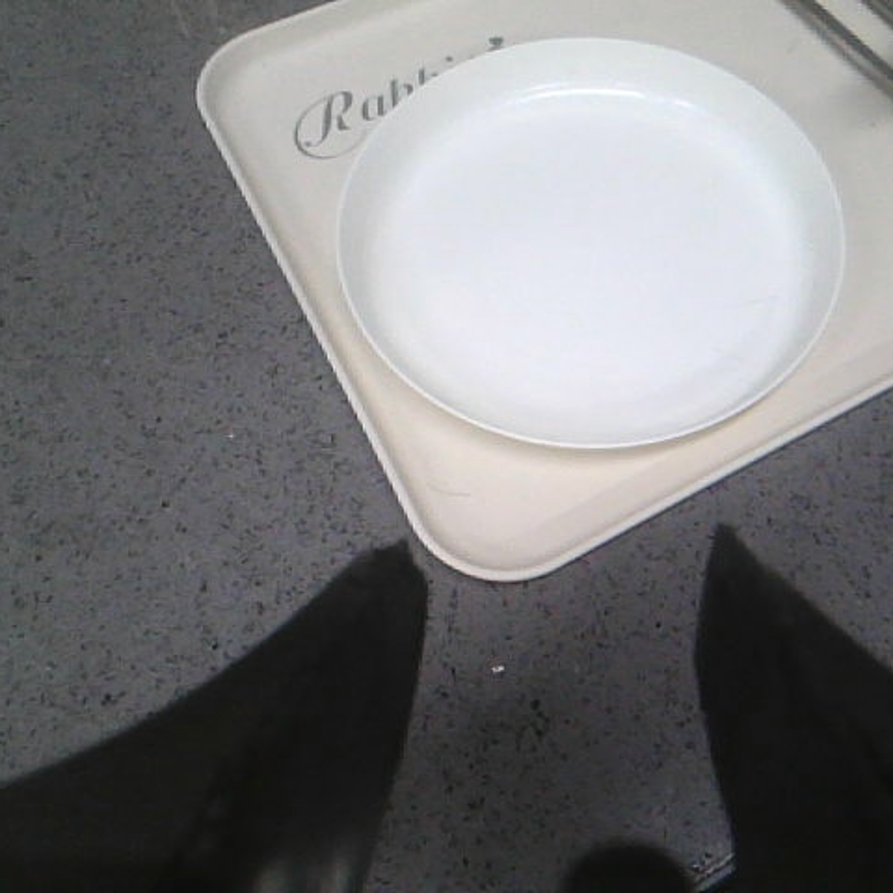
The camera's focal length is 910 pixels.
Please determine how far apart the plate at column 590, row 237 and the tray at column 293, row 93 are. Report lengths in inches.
5.8
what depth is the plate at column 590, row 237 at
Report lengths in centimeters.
35.2
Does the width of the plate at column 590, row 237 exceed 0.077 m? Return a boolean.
True
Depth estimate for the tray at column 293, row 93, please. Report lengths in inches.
15.3
